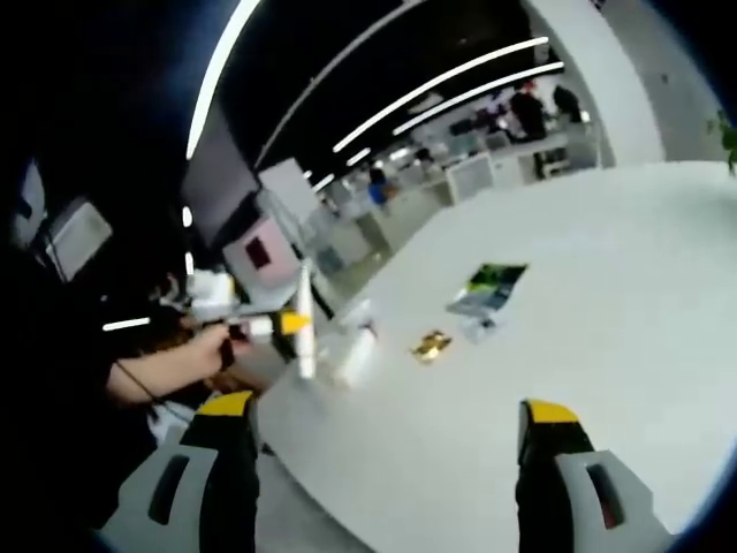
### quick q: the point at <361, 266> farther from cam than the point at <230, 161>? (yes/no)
yes

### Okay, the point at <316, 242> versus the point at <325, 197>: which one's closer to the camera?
point at <316, 242>

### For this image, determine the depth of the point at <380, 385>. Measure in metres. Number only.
0.38

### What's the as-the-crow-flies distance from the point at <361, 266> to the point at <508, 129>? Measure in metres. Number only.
3.50

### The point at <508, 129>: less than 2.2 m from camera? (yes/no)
no

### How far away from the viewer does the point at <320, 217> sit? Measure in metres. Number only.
3.94

